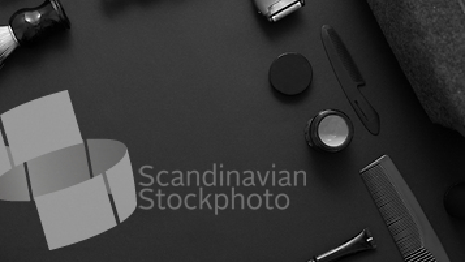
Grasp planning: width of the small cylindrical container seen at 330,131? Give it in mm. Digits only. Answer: 47
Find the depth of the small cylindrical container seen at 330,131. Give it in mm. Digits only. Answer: 903
